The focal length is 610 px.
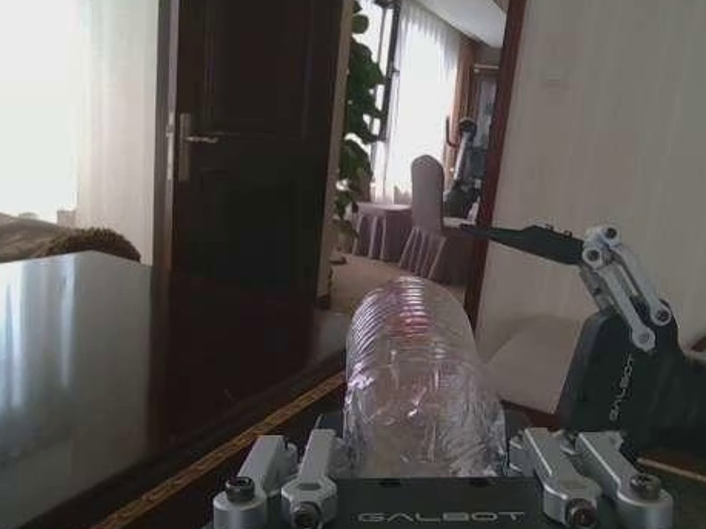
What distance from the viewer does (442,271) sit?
4.01m

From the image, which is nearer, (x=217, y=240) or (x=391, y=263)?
(x=217, y=240)

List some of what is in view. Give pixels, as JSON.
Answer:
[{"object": "bottle", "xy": [419, 388]}]

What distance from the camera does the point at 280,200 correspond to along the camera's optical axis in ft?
8.44

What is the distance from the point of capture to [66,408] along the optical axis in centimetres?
41.7

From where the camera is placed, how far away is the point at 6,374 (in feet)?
1.50

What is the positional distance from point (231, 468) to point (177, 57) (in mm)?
1865

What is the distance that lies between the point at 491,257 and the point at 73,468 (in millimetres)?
2125

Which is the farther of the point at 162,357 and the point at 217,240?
the point at 217,240

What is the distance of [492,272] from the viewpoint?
2357 millimetres

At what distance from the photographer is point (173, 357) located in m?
0.52

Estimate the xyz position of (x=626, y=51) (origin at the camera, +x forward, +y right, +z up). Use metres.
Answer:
(2.037, 0.941, 0.734)

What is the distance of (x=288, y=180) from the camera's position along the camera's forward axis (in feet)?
8.47

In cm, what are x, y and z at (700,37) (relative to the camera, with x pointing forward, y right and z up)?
(192.3, 113.8, 74.5)

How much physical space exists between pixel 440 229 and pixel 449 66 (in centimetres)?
196.3

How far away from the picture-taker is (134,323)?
59.5 centimetres

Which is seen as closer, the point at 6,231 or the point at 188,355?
the point at 188,355

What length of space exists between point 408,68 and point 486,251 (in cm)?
293.2
